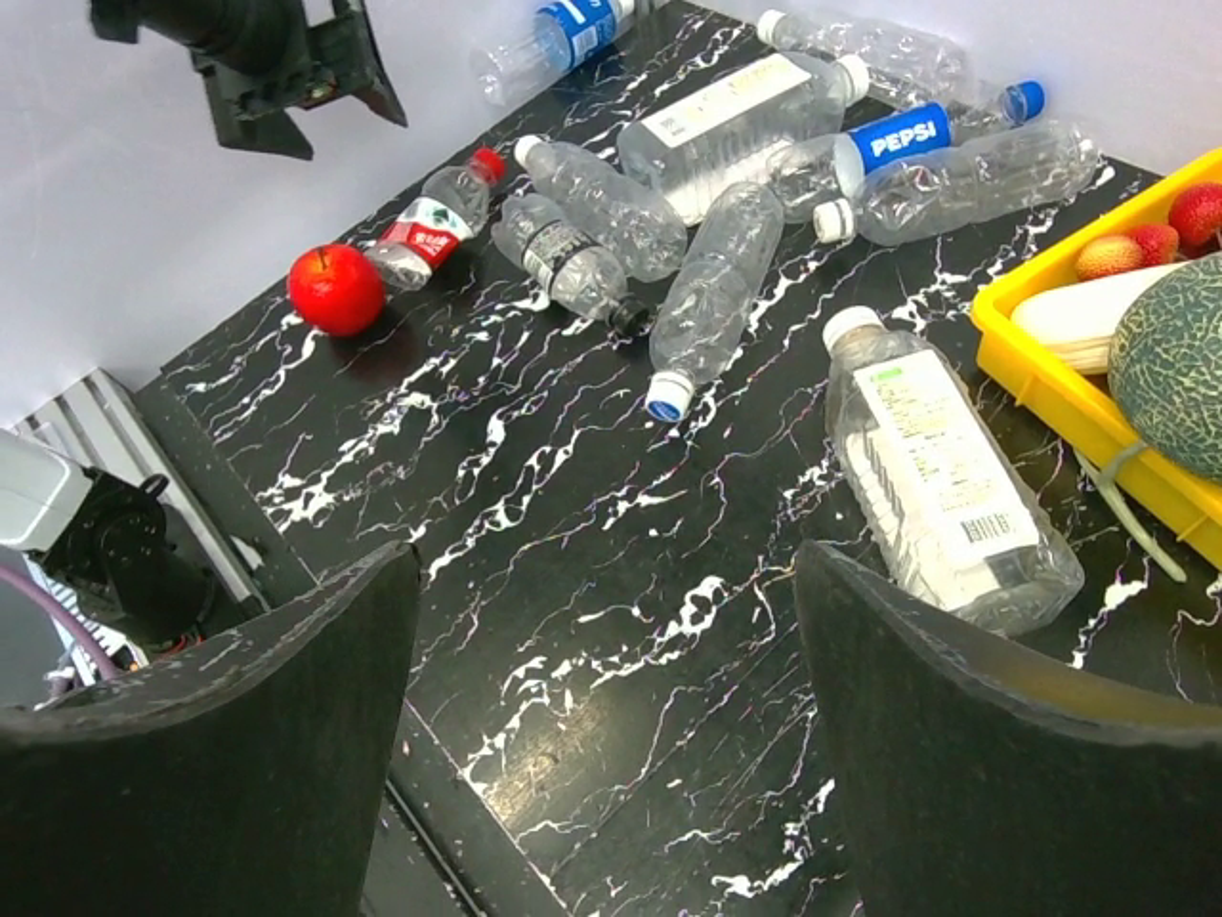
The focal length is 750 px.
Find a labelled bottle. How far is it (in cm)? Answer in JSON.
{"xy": [969, 543], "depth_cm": 39.3}
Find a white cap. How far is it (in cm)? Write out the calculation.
Pixel: (669, 400)
Edges: (661, 421), (677, 374)
Size in pixels = √((677 - 661)² + (421 - 374)²) = 50 px
Real size ≈ 3.5 cm
Distance from the camera = focal length × real size / size in pixels = 750 × 3.5 / 50 = 52.5 cm
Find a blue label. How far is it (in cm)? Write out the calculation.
Pixel: (913, 132)
Edges: (860, 150), (948, 121)
Size in pixels = √((948 - 860)² + (150 - 121)²) = 93 px
Real size ≈ 7.4 cm
Distance from the camera = focal length × real size / size in pixels = 750 × 7.4 / 93 = 59.7 cm
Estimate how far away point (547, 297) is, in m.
0.66
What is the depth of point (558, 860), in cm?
42.6
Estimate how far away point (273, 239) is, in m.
0.76
